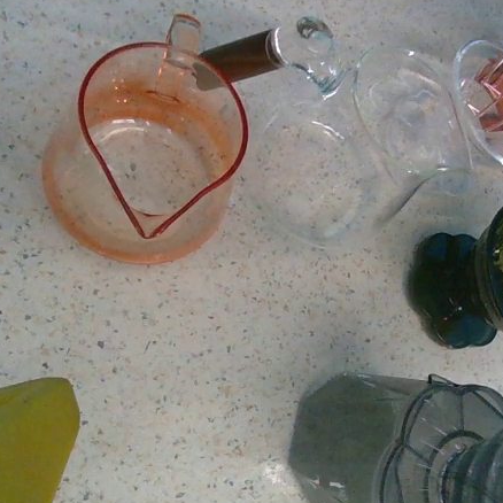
With y pointing up, when moving the mouse from the grey ribbed vessel near (382, 449) to the orange jug near (147, 156), is the vertical offset positive or negative?
positive
If I want to set a napkin beside the grey ribbed vessel near (382, 449) on the side away from the orange jug near (147, 156), which side of the grey ribbed vessel near (382, 449) is that in the image, left or right?
right
To crop the grey ribbed vessel near (382, 449) out of this picture while leaving the orange jug near (147, 156) in, which edge, left or right, should the crop come from?
right
